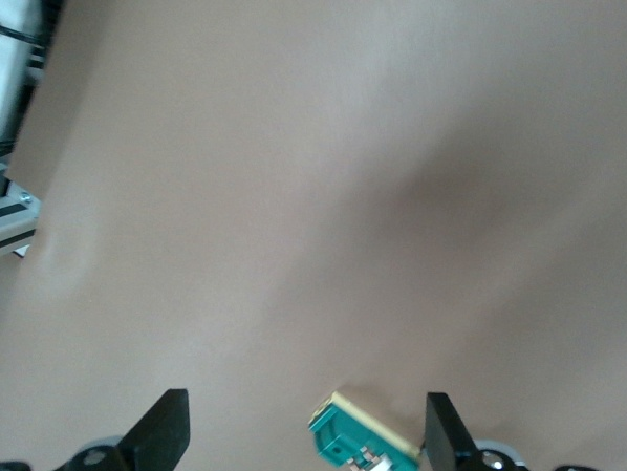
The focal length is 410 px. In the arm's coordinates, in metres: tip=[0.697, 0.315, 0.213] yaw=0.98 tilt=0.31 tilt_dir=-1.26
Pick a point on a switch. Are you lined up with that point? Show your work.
Switch: at (362, 441)
Going straight down, the gripper lands at: (371, 235)
Error right in the image: about 0.000 m
Error up in the image: about -0.205 m
Image right, in the arm's axes = (cos(yaw), sin(yaw)) = (cos(0.98), sin(0.98)) = (0.557, 0.830)
Image up, in the arm's axes = (-sin(yaw), cos(yaw)) = (-0.830, 0.557)
Move = error right * image right + error up * image up = 0.000 * (0.557, 0.830) + (-0.205) * (-0.830, 0.557) = (0.170, -0.114) m
New position = tip + move = (0.697, 0.315) + (0.170, -0.114) = (0.867, 0.201) m
Length of the move = sqrt(0.170^2 + (-0.114)^2) = 0.205 m
Lined up (within 0.02 m)? 0.205 >= 0.02, so no
